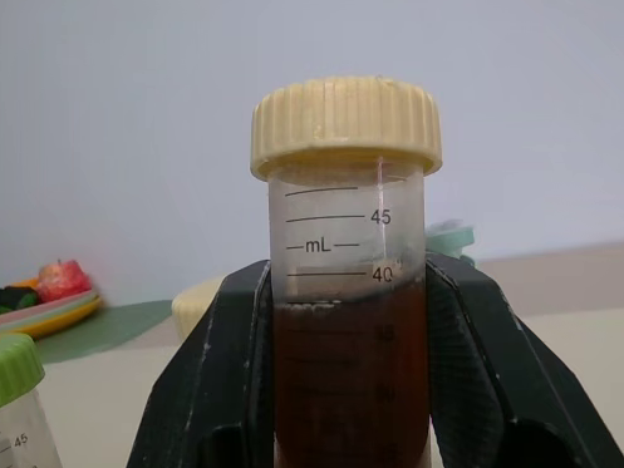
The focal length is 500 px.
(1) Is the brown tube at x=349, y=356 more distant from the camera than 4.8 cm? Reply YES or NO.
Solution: YES
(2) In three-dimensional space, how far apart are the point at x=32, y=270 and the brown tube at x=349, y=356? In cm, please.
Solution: About 88.4 cm.
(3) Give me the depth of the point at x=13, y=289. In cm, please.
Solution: I'd estimate 71.2 cm.
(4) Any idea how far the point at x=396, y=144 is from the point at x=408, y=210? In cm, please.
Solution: The distance is about 1.1 cm.
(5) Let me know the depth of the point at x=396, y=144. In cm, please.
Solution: That's 7.7 cm.
